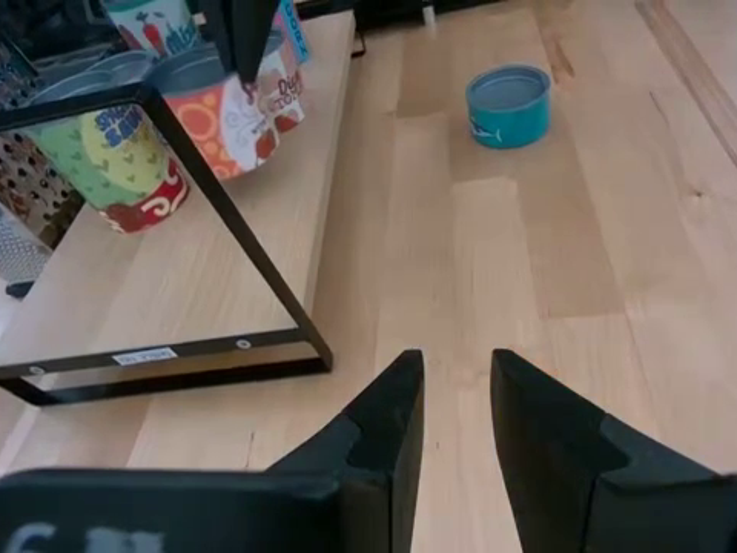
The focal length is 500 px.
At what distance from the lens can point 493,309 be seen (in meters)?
0.290

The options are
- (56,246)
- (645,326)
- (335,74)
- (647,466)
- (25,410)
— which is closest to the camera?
(647,466)

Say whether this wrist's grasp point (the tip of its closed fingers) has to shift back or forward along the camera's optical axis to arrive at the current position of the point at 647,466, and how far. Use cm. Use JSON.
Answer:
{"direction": "back", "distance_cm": 5.1}

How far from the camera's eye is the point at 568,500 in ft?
0.206

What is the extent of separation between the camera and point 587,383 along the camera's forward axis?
0.248 m

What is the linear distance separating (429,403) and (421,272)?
0.091 m

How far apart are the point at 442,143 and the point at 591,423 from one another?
36.2cm

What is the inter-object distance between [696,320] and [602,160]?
142mm

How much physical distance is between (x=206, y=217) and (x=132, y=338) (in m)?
0.098

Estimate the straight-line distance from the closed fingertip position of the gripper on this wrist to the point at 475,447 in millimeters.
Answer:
158

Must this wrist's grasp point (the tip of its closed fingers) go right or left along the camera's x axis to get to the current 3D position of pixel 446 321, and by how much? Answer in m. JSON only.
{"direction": "right", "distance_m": 0.028}

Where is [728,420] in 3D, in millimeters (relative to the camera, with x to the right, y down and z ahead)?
(172, 69, 222)

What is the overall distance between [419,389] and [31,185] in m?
0.387

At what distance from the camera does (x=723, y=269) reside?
26.5 centimetres

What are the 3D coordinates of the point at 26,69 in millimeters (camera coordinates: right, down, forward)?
(-250, -152, 385)

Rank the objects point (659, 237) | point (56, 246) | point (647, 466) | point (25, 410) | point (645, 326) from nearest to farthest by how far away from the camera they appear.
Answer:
point (647, 466) < point (645, 326) < point (659, 237) < point (25, 410) < point (56, 246)

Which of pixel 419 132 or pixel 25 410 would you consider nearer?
pixel 25 410

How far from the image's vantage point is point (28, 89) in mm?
383

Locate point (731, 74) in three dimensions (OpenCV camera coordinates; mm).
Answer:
(287, -160, 370)

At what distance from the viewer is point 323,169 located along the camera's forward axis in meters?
0.346

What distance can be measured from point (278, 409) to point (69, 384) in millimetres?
142

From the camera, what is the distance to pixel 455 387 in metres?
0.268

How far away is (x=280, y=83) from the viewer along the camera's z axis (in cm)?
36.9

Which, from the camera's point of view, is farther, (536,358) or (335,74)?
(335,74)

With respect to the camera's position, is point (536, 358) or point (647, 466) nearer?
point (647, 466)

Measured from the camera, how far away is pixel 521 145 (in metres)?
0.377

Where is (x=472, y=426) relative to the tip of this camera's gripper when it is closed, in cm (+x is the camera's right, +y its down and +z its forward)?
(3.5, 5.8, 14.6)
